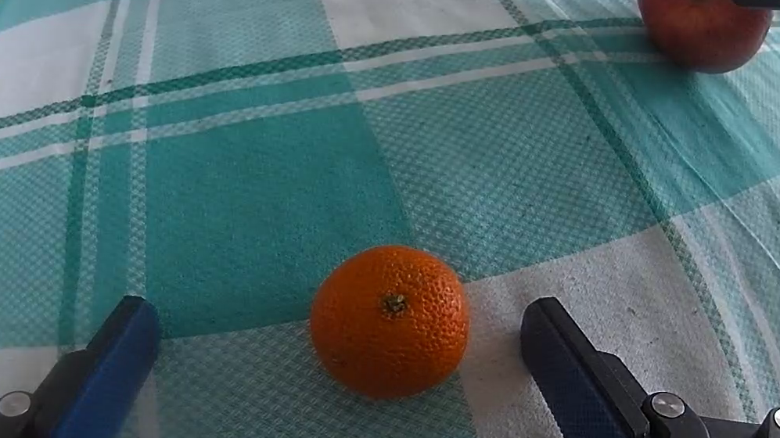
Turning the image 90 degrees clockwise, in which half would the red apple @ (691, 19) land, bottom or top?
Bottom.
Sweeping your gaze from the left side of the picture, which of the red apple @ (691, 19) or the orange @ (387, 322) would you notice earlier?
The orange.
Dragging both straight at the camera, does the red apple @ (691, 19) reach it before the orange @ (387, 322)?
No.
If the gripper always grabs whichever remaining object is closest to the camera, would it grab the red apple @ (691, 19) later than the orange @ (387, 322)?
Yes.
